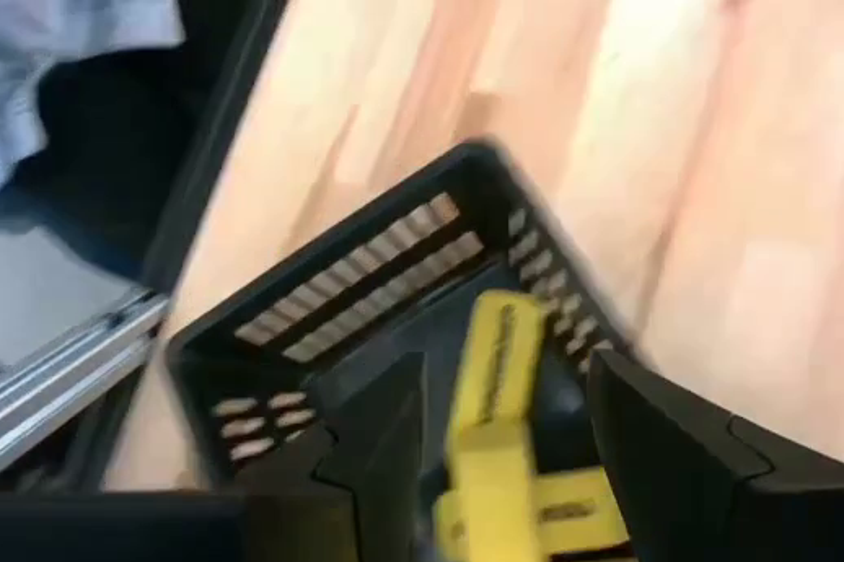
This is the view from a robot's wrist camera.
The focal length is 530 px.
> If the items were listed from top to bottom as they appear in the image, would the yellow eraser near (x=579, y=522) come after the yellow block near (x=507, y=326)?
yes
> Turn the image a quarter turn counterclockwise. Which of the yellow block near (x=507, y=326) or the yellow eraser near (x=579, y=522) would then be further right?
the yellow eraser
